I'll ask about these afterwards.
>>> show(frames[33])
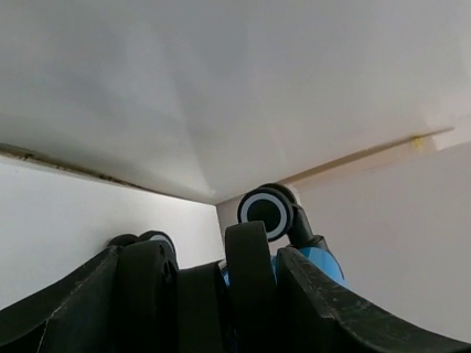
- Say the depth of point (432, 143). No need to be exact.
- 75 cm
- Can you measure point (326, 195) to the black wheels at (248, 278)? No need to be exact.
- 67 cm
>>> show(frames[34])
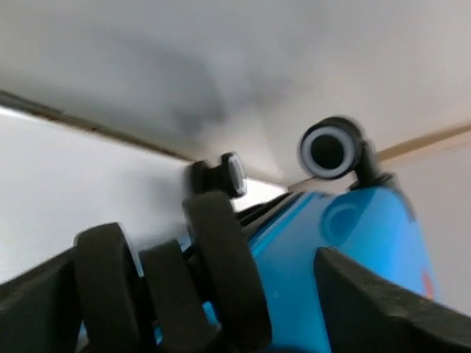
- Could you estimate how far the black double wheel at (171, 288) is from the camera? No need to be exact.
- 11 cm
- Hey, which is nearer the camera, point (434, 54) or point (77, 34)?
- point (77, 34)
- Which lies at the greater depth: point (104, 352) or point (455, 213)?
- point (455, 213)
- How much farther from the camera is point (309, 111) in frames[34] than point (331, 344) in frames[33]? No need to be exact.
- 42 cm
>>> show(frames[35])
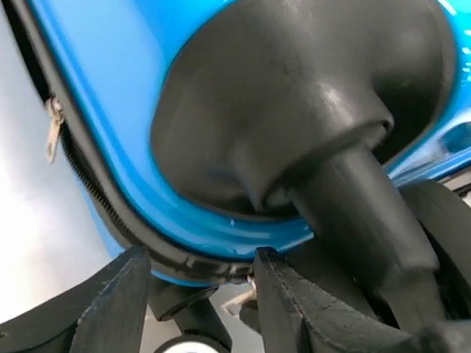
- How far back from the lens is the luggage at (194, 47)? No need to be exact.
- 14 cm
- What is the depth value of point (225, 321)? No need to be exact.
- 29 cm
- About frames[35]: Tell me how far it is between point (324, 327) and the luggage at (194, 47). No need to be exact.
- 10 cm
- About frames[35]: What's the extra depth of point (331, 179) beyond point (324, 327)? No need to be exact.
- 5 cm
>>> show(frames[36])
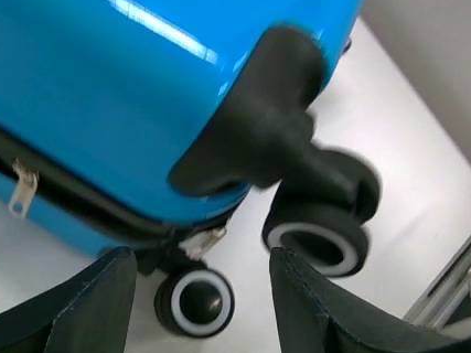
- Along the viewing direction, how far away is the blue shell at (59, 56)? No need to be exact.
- 17 cm
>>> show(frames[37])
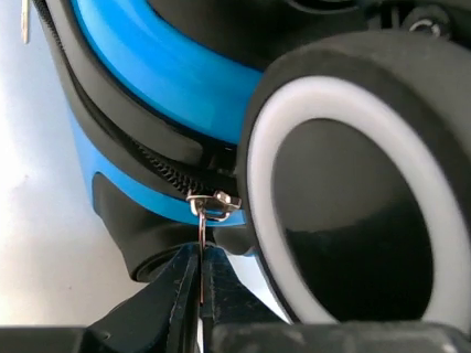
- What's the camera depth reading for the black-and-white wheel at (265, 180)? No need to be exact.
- 11 cm
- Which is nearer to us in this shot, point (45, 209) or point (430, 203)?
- point (430, 203)
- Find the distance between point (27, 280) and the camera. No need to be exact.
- 20 cm
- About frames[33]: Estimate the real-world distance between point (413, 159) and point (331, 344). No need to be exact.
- 72 cm
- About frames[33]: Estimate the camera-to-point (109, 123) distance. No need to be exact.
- 35 cm
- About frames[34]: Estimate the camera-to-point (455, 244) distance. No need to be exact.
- 68 cm
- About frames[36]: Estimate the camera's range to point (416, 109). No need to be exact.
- 64 cm
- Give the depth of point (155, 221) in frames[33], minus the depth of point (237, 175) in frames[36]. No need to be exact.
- 33 cm
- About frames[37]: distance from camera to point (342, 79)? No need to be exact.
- 8 cm
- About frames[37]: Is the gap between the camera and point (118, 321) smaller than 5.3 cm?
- no
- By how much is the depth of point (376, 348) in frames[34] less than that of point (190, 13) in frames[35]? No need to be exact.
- 5 cm
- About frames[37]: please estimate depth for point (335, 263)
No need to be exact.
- 10 cm
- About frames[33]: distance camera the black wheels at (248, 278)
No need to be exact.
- 12 cm
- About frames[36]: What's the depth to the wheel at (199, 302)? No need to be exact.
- 31 cm
